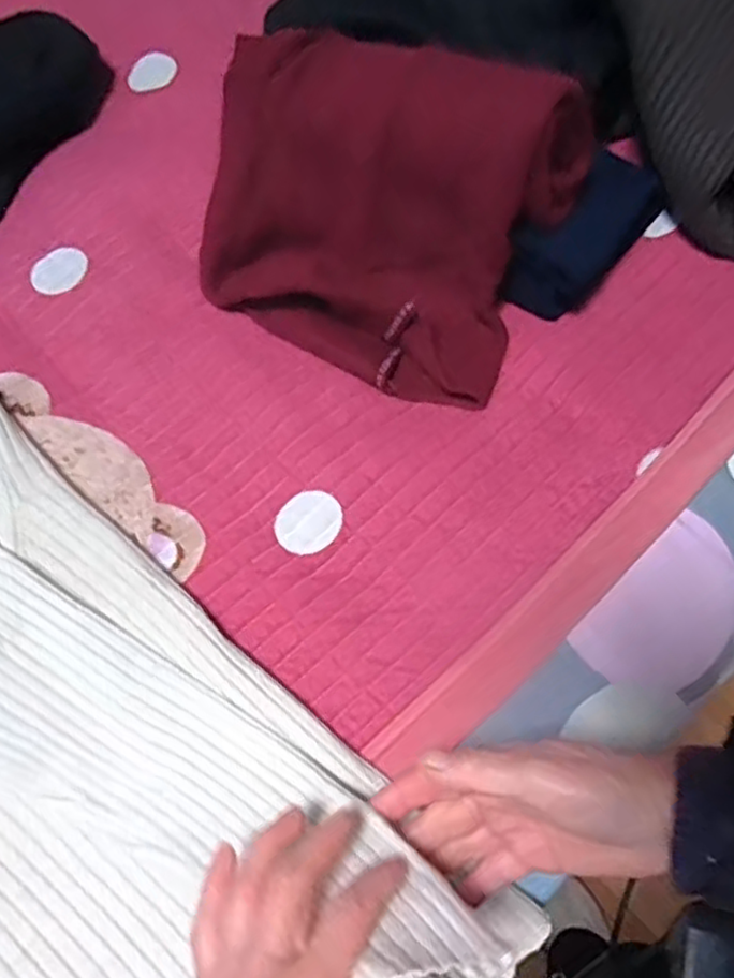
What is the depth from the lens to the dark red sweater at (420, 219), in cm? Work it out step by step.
Opposite edges: (222, 99), (588, 173)
Physical span across the view: about 25.4 cm
Span in pixels = sqrt((588 - 222)^2 + (173 - 99)^2) = 373 px
Focal length: about 760 px
Depth = focal length * physical span / span in pixels = 760 * 25.4 / 373 = 51.8 cm
